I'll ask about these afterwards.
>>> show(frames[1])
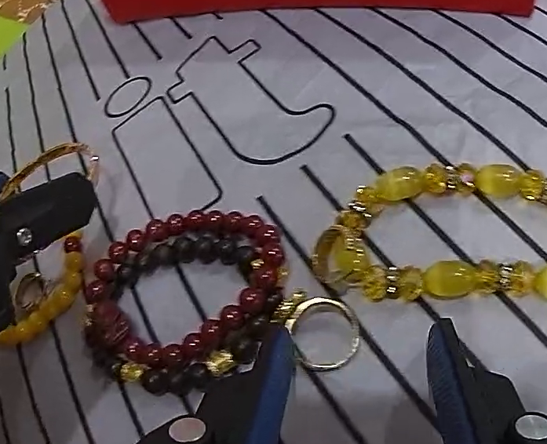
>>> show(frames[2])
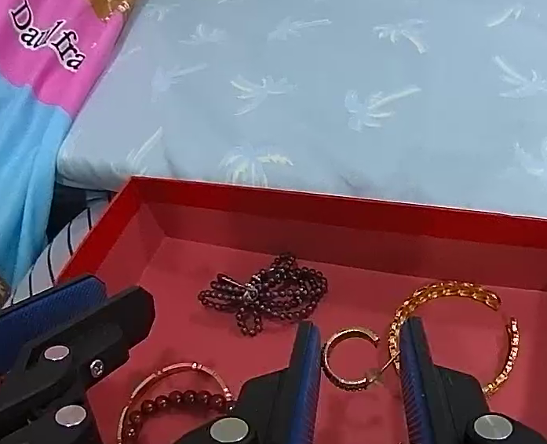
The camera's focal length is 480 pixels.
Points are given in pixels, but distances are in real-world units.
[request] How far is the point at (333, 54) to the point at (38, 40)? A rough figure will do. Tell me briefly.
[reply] Around 11 in.
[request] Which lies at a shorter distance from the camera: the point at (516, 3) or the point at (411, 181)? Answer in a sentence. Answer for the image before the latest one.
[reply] The point at (411, 181) is closer to the camera.
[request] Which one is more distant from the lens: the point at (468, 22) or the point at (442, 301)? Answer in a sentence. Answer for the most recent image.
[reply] The point at (468, 22) is deeper.
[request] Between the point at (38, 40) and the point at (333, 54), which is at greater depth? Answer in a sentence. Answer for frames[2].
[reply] That's the point at (38, 40).
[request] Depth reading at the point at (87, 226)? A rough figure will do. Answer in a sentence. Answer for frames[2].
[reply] The depth is 13 in.
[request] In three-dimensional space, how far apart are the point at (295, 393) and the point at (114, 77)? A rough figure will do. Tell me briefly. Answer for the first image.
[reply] About 7 in, straight-line.
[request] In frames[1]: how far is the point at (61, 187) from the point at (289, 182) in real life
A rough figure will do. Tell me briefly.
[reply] About 3 in.
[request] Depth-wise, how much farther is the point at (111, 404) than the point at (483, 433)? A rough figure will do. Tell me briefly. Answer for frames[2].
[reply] 6 in behind.
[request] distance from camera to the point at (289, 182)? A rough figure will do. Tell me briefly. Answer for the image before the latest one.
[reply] Looks like 7 in.
